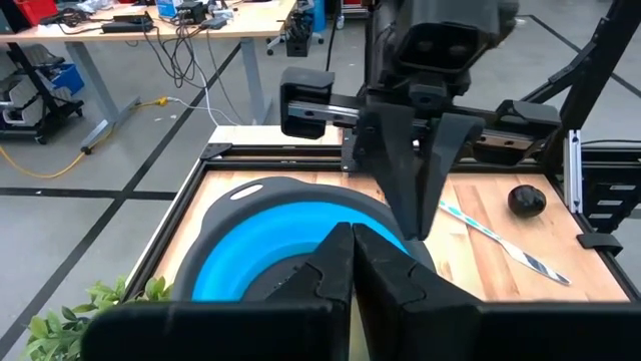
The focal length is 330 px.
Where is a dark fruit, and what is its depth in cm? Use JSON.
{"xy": [526, 199], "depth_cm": 55.7}
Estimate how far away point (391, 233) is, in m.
0.290
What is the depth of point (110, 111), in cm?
251.6
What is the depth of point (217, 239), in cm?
28.6
